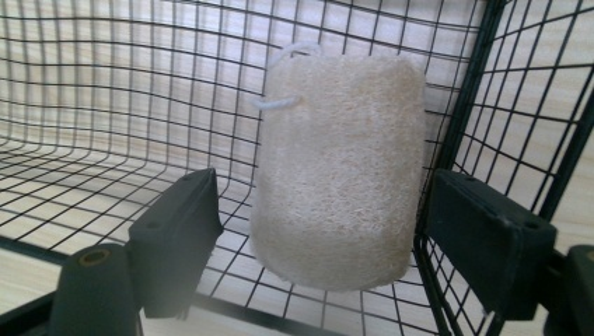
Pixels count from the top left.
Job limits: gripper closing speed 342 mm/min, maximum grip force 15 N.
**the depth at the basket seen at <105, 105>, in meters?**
0.183

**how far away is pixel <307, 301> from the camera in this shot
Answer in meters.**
0.186

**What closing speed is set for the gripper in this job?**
The gripper closing speed is set to 342 mm/min.

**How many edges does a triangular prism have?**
A triangular prism has nine edges.

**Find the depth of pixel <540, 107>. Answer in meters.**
0.083

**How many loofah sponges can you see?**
Just one.

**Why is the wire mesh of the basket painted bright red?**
The wire mesh isn't red; it is black or very dark.

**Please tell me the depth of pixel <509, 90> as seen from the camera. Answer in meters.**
0.135

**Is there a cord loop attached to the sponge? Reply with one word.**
Yes

